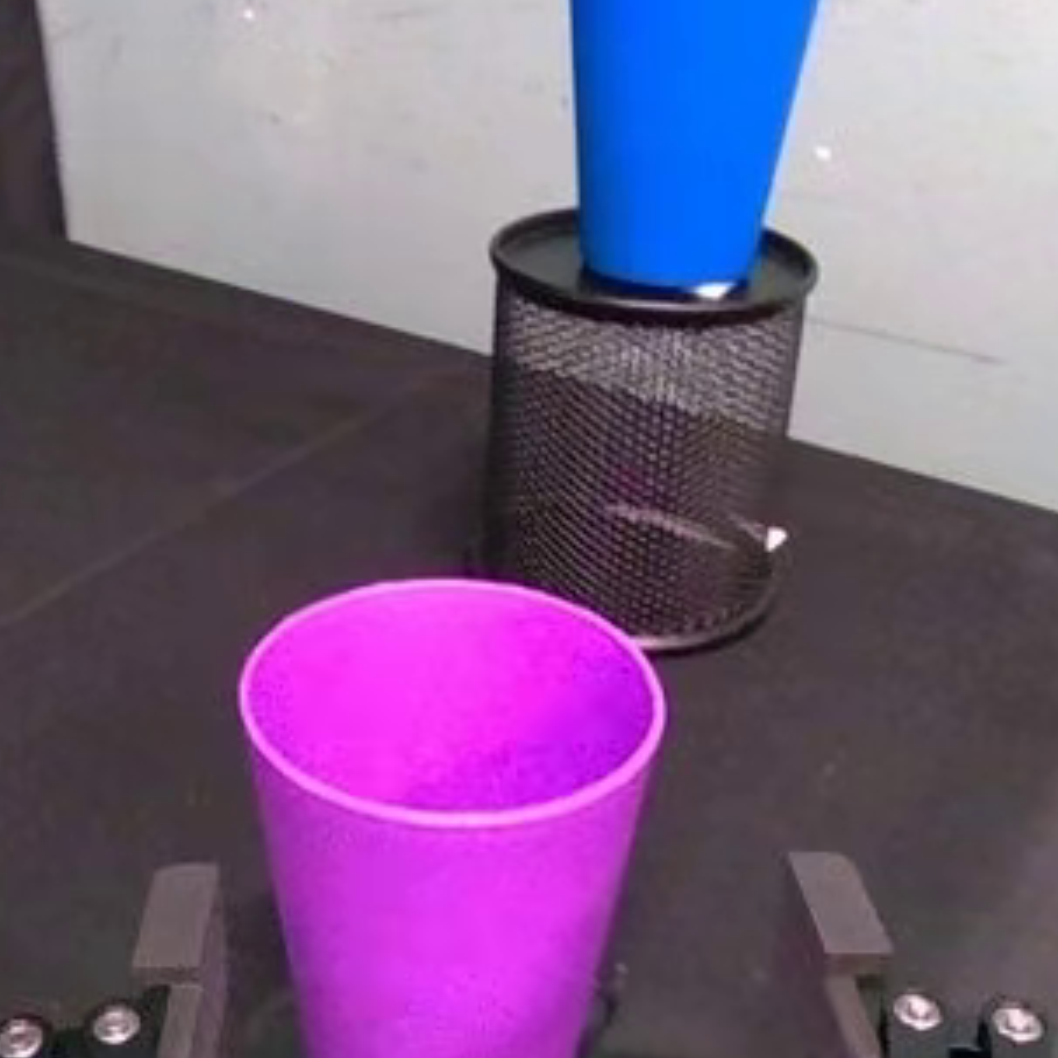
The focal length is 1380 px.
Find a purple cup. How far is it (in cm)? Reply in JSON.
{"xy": [455, 738], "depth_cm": 24.3}
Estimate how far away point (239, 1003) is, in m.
0.25
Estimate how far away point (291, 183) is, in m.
0.96
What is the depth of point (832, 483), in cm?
46.4
